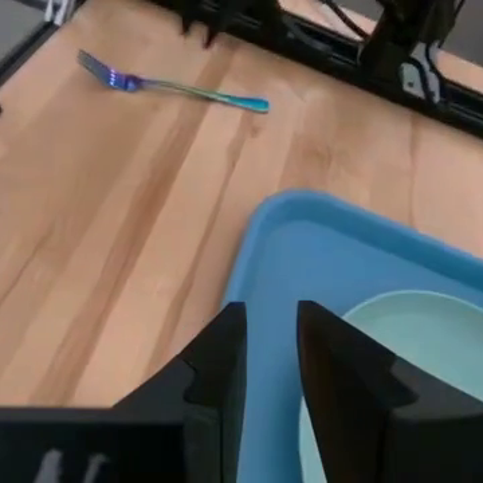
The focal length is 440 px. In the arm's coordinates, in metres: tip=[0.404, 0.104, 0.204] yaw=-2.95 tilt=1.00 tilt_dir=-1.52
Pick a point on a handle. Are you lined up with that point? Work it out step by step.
Handle: at (256, 105)
Spot straight below the gripper: (175, 458)
Gap right in the picture ~ 0.061 m
Gap up in the picture ~ 0.350 m
Picture right, in the arm's axes = (cos(yaw), sin(yaw)) = (cos(-2.95), sin(-2.95)) = (-0.982, -0.190)
Picture up, in the arm's axes = (-sin(yaw), cos(yaw)) = (0.190, -0.982)
Move = gap right * picture right + gap up * picture up = 0.061 * (-0.982, -0.190) + 0.350 * (0.190, -0.982) = (0.007, -0.355) m
Goal = tip + move = (0.404, 0.104) + (0.007, -0.355) = (0.411, -0.251) m
Distance to move = sqrt(0.007**2 + (-0.355)**2) = 0.355 m
Lined up (within 0.02 m)? 0.355 >= 0.02, so no
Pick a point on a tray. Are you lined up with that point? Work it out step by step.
Tray: at (328, 254)
Spot straight below the gripper: (175, 458)
Gap right in the picture ~ 0.122 m
Gap up in the picture ~ 0.169 m
Picture right, in the arm's axes = (cos(yaw), sin(yaw)) = (cos(-2.95), sin(-2.95)) = (-0.982, -0.190)
Picture up, in the arm's axes = (-sin(yaw), cos(yaw)) = (0.190, -0.982)
Move = gap right * picture right + gap up * picture up = 0.122 * (-0.982, -0.190) + 0.169 * (0.190, -0.982) = (-0.088, -0.189) m
Goal = tip + move = (0.404, 0.104) + (-0.088, -0.189) = (0.316, -0.085) m
Distance to move = sqrt((-0.088)**2 + (-0.189)**2) = 0.208 m
Lined up (within 0.02 m)? 0.208 >= 0.02, so no
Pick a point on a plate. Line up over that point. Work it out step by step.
Plate: at (454, 340)
Spot straight below the gripper: (175, 458)
Gap right in the picture ~ 0.224 m
Gap up in the picture ~ 0.097 m
Picture right, in the arm's axes = (cos(yaw), sin(yaw)) = (cos(-2.95), sin(-2.95)) = (-0.982, -0.190)
Picture up, in the arm's axes = (-sin(yaw), cos(yaw)) = (0.190, -0.982)
Move = gap right * picture right + gap up * picture up = 0.224 * (-0.982, -0.190) + 0.097 * (0.190, -0.982) = (-0.202, -0.138) m
Goal = tip + move = (0.404, 0.104) + (-0.202, -0.138) = (0.202, -0.034) m
Distance to move = sqrt((-0.202)**2 + (-0.138)**2) = 0.245 m
Lined up to begin with (within 0.02 m)? 0.245 >= 0.02, so no
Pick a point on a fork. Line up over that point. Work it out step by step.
Fork: at (122, 81)
Spot straight below the gripper: (175, 458)
Gap right in the picture ~ -0.081 m
Gap up in the picture ~ 0.339 m
Picture right, in the arm's axes = (cos(yaw), sin(yaw)) = (cos(-2.95), sin(-2.95)) = (-0.982, -0.190)
Picture up, in the arm's axes = (-sin(yaw), cos(yaw)) = (0.190, -0.982)
Move = gap right * picture right + gap up * picture up = -0.081 * (-0.982, -0.190) + 0.339 * (0.190, -0.982) = (0.144, -0.318) m
Goal = tip + move = (0.404, 0.104) + (0.144, -0.318) = (0.548, -0.214) m
Distance to move = sqrt(0.144**2 + (-0.318)**2) = 0.349 m
Lined up to begin with (within 0.02 m)? 0.349 >= 0.02, so no
